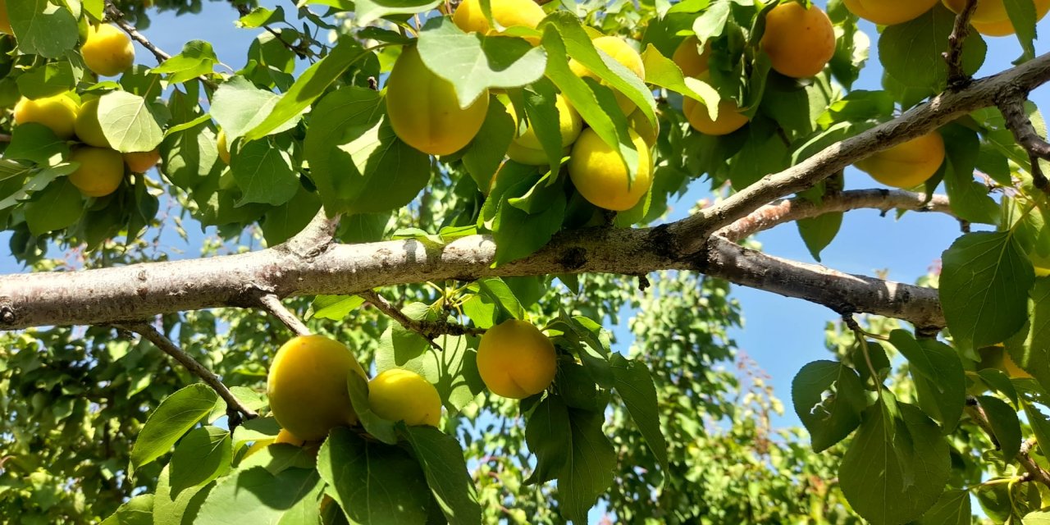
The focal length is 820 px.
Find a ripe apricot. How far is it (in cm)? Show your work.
Location: (430, 108)
Endpoints: (392, 70), (466, 144)
Size in pixels = √((466 − 392)² + (144 − 70)²) = 105 px
Real size ≈ 4.1 cm
Depth = focal length × real size ÷ size in pixels = 820 × 4.1 ÷ 105 = 32.0 cm
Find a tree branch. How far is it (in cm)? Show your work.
Location: (194, 370)
Endpoints: (130, 322), (251, 418)
Size in pixels = √((251 − 130)² + (418 − 322)²) = 154 px
Real size ≈ 8.7 cm
Depth = focal length × real size ÷ size in pixels = 820 × 8.7 ÷ 154 = 46.3 cm
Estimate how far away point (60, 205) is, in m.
0.631
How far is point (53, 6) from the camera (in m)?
0.542
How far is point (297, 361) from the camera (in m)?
0.393
